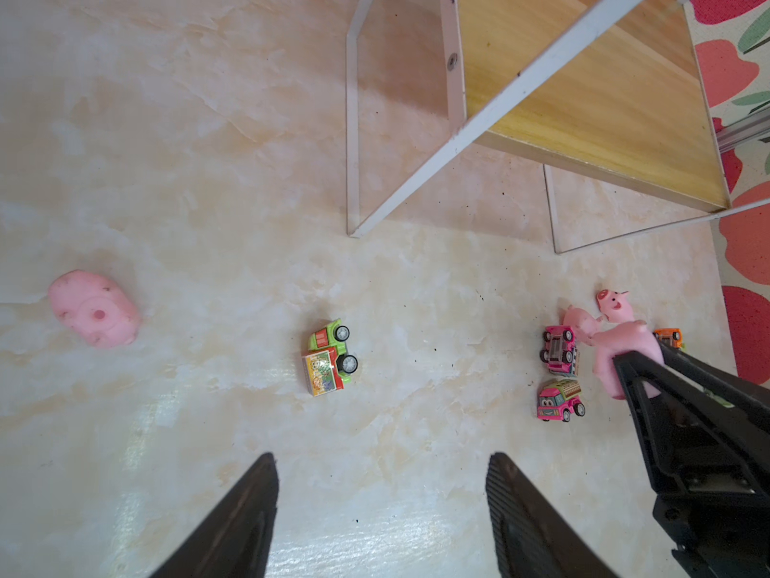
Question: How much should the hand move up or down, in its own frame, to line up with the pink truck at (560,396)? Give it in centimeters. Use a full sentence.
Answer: The TCP, moving up or down in gripper coordinates to center on the pink truck at (560,396), needs to go 16.7cm down.

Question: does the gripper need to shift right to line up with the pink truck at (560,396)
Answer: yes

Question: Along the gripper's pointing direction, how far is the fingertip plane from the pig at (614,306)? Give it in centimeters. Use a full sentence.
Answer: The along-axis distance from the fingertips to the pig at (614,306) works out to 30.0cm.

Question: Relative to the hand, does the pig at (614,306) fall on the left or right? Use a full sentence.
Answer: The pig at (614,306) is positioned to the gripper's right.

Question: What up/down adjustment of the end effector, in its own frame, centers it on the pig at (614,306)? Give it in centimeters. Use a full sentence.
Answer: The TCP, moving up or down in the gripper's frame to center on the pig at (614,306), needs to go 12.7cm down.

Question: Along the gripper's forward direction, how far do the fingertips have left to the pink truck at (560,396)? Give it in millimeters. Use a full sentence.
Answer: Depth-wise, along the approach, the pink truck at (560,396) lies in front of the fingers by 193mm.

